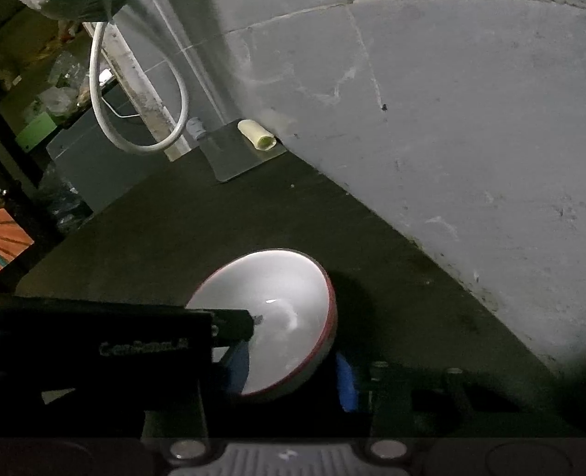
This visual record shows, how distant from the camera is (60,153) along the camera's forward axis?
3.024 feet

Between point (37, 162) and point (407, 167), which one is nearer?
point (407, 167)

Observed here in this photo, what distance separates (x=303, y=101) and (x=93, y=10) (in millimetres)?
312

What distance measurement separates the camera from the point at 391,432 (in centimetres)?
6.0

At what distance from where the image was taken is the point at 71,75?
145.0cm

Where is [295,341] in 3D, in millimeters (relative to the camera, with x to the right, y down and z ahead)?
(1, 47, 151)

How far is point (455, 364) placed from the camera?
5.39 inches

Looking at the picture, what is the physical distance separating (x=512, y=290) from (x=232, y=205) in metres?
0.24

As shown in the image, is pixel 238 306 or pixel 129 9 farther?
pixel 129 9

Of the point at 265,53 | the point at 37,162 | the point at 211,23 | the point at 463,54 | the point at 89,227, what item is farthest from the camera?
the point at 37,162

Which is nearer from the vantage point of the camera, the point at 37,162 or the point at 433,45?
the point at 433,45

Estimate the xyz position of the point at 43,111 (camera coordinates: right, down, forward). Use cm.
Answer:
(-135.7, -73.1, 142.0)

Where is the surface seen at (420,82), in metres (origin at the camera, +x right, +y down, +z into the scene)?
(0.049, -0.061, 0.116)

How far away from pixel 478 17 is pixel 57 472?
14.3 cm

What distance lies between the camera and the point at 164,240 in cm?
32.0

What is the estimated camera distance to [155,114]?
67.4 centimetres

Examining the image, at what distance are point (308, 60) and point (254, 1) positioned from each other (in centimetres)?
6.5

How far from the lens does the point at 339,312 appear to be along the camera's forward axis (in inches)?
7.28

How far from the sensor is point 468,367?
133mm

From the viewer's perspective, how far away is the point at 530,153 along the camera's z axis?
86 millimetres

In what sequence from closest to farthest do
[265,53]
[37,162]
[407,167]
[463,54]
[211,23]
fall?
[463,54] → [407,167] → [265,53] → [211,23] → [37,162]

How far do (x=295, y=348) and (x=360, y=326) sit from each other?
0.04 metres

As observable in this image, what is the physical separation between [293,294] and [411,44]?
12.3 cm
